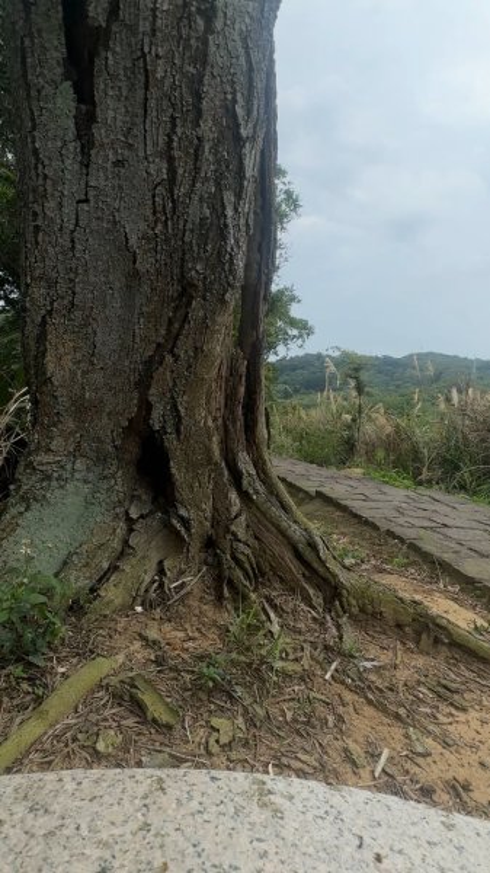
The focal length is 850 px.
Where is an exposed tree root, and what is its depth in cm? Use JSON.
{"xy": [138, 566], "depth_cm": 234.9}
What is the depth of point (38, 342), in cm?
229.7
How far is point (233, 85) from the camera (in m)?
2.165
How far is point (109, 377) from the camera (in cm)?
230.5
